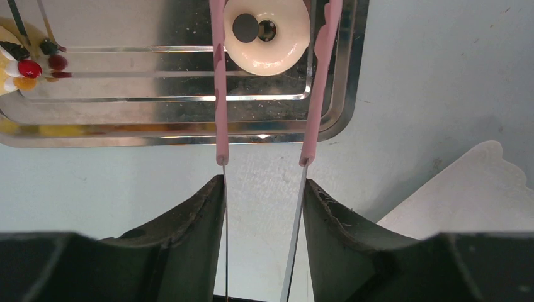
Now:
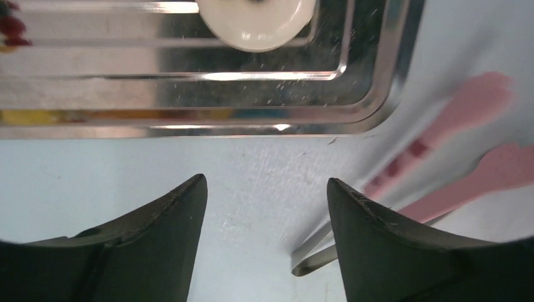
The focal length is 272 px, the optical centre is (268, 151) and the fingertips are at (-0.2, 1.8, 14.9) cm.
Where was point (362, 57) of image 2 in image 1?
[322, 83]
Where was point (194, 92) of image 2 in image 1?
[195, 110]
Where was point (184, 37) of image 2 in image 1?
[188, 70]
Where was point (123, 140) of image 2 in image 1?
[139, 148]
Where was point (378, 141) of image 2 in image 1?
[340, 147]
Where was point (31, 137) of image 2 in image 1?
[66, 146]
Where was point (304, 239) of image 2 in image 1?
[285, 231]
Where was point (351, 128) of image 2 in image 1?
[317, 136]
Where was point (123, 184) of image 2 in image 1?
[136, 183]
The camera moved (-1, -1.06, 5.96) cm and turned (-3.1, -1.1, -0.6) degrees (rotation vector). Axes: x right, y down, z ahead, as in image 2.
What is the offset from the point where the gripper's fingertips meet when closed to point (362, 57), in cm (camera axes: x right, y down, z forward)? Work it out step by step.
Match in image 1: (322, 83)
Lens distortion: small
With the camera's turn undone = (322, 83) rotated by (3.1, 1.1, 0.6) degrees = (329, 67)
Shift in x = 329 - 362 = -33 px
Pixels from centre = 329 - 268 = 61 px
Depth = (focal length · move right - pixels from centre · move ahead) / shift = (272 · (-1) - 61 · 5.96) / (-33) = (-272 - 363.56) / (-33) = -635.56 / (-33) = 19.3 cm
Right of the camera = (x - centre x) · depth / focal length = (362 - 268) · 19.3 / 272 = 6.7 cm
Down from the camera = (y - centre y) · depth / focal length = (57 - 151) · 19.3 / 272 = -6.7 cm
Offset = (right, down, depth) - fingertips = (6.7, -6.7, 19.3) - (-0.2, 1.8, 14.9) = (6.9, -8.5, 4.4) cm
Between the fingers? no
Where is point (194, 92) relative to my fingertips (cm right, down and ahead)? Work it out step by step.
Match in image 1: (195, 110)
Lens distortion: small
With the camera's turn undone = (195, 110) rotated by (3.1, 1.1, 0.6) degrees = (200, 94)
Shift in x = 200 - 194 = 6 px, too small to triangulate
Depth ≈ 19.9 cm
Right of the camera = (x - centre x) · depth / focal length = (194 - 268) · 19.9 / 272 = -5.4 cm
Down from the camera = (y - centre y) · depth / focal length = (92 - 151) · 19.9 / 272 = -4.3 cm
Offset = (right, down, depth) - fingertips = (-5.4, -4.3, 19.9) - (-0.2, 1.8, 14.9) = (-5.2, -6.1, 5.0) cm
Between the fingers? no
